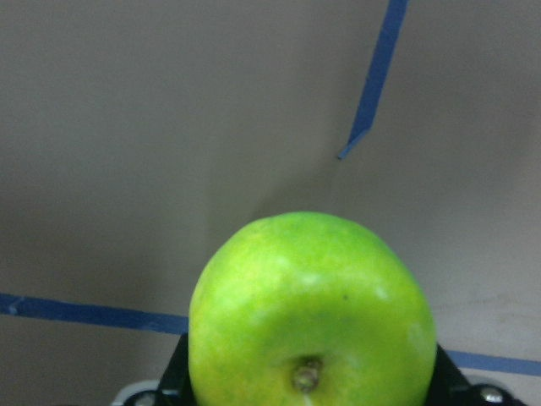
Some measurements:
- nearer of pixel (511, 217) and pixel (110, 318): pixel (110, 318)
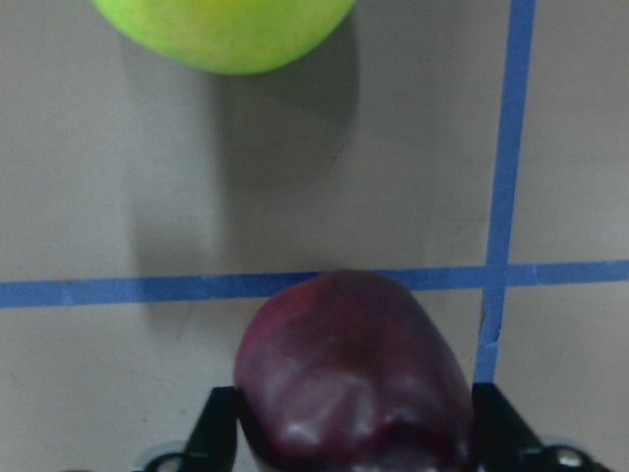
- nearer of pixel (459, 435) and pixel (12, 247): pixel (459, 435)
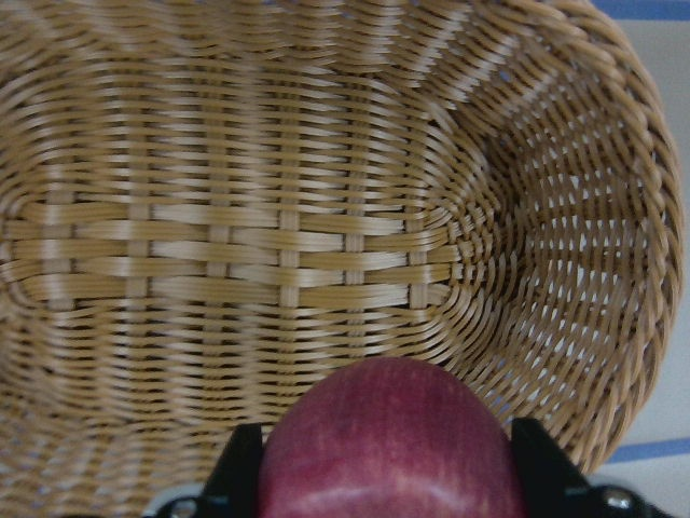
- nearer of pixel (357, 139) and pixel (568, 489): pixel (568, 489)
